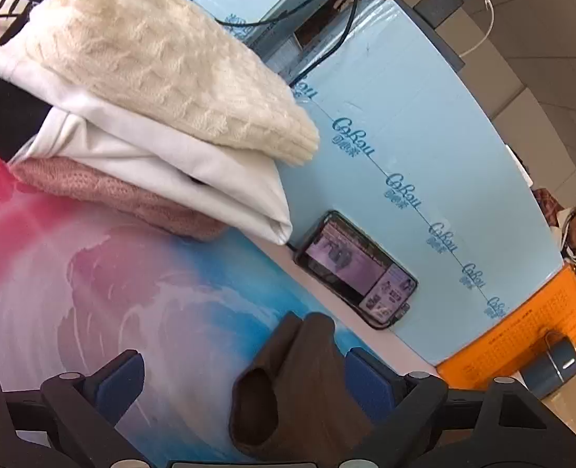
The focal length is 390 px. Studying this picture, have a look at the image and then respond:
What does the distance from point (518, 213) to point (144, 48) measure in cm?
47.9

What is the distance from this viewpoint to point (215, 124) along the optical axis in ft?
0.801

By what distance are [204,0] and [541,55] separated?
3.660 metres

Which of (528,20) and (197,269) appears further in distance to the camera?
(528,20)

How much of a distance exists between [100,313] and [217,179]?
0.371 feet

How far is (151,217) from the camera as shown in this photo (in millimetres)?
270

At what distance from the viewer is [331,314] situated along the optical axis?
0.420m

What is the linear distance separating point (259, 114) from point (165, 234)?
114mm

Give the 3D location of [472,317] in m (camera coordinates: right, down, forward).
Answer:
(0.286, 0.122, 0.542)

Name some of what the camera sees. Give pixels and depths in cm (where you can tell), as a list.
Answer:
- white garment (161,157): 23.1 cm
- brown garment (291,396)
- printed mat (35,277): 16.7 cm
- phone (357,269): 46.6 cm
- cream cable-knit sweater (161,53)
- pink knit (119,198): 22.9 cm

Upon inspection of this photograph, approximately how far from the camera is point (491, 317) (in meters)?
0.546

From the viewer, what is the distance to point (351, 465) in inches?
2.36

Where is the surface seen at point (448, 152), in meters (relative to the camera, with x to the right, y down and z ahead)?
(0.187, -0.095, 0.419)

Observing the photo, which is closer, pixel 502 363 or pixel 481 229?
pixel 481 229

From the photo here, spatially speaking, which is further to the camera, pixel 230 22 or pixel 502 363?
pixel 502 363

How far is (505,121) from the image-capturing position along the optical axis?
3.675m

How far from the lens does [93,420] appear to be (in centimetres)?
6.9

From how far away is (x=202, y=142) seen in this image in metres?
0.242
